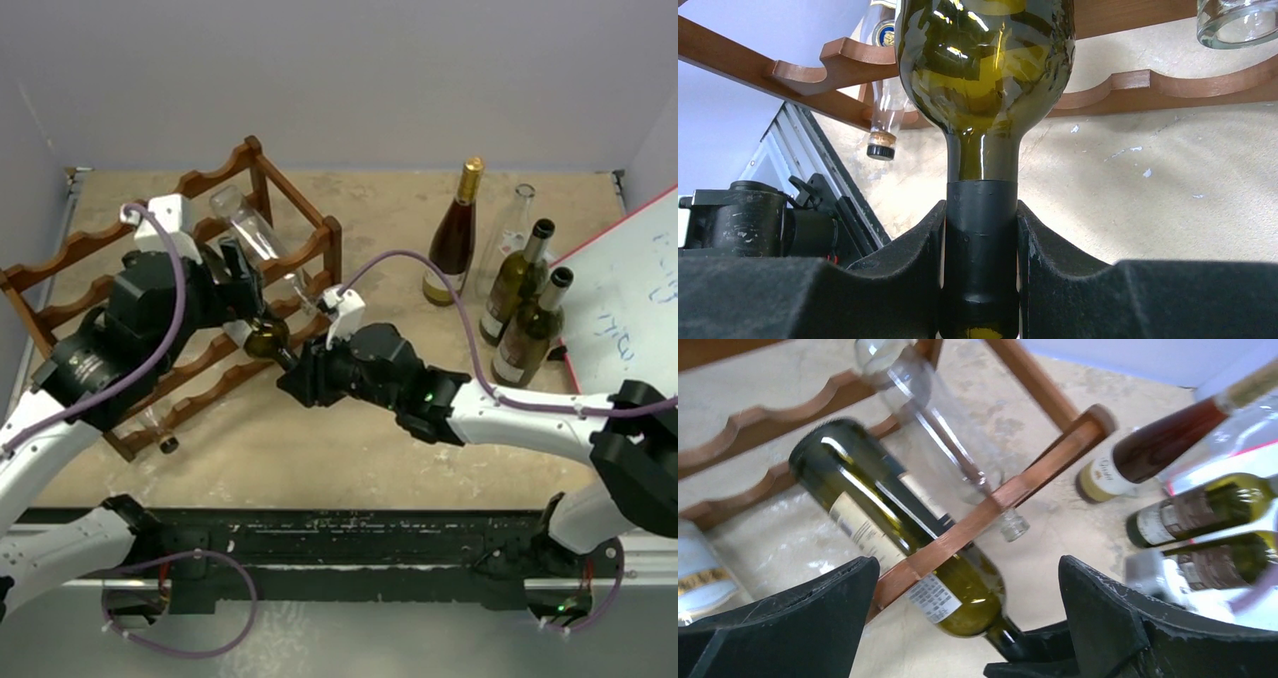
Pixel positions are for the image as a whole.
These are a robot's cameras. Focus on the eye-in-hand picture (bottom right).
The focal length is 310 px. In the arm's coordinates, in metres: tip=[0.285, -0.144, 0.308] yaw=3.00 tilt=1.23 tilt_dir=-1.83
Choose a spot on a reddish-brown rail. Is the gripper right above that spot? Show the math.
Reddish-brown rail: pixel (990, 511)
Spot straight below the gripper: (932, 589)
Offset right in the image ≈ 0.025 m
Offset up in the image ≈ 0.044 m
Image right, in the arm's axes = (cos(yaw), sin(yaw)) = (cos(3.00), sin(3.00)) = (-0.990, 0.141)
Image up, in the arm's axes = (-sin(yaw), cos(yaw)) = (-0.141, -0.990)
Move = offset right × image right + offset up × image up = 0.025 × (-0.990, 0.141) + 0.044 × (-0.141, -0.990) = (-0.031, -0.040) m
New position = tip + move = (0.285, -0.144) + (-0.031, -0.040) = (0.254, -0.184) m
Distance to move = √((-0.031)² + (-0.040)²) = 0.051 m
Lined up (within 0.02 m)? 0.051 ≥ 0.02, so no
